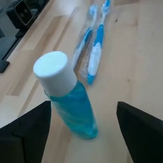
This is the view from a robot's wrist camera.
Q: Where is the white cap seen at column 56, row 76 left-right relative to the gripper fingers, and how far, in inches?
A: Left by 0.7 in.
